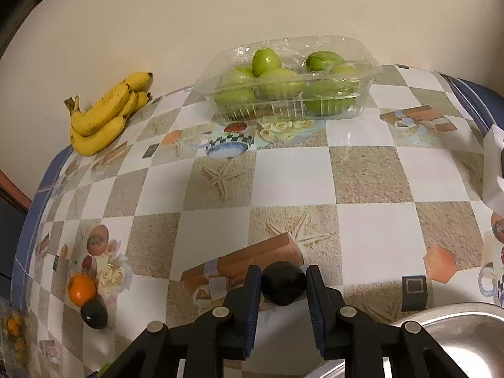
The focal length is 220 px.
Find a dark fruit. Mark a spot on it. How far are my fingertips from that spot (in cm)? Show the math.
Where the fingertips would meet: pixel (282, 275), depth ≈ 12.9 cm
Dark fruit: pixel (282, 284), depth ≈ 11.6 cm
Ahead = object depth − fingertip depth = 11.6 − 12.9 = -1.3 cm
Right of the fingertips ≈ 0.0 cm
Down from the fingertips ≈ 0.2 cm
Total distance = √(ahead² + right² + down²) = √((-1.3)² + 0.0² + 0.2²) = 1.3 cm
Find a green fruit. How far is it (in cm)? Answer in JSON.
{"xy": [265, 59], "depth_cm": 22.0}
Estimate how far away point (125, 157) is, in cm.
24.2
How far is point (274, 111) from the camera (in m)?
0.210
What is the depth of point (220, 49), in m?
0.258
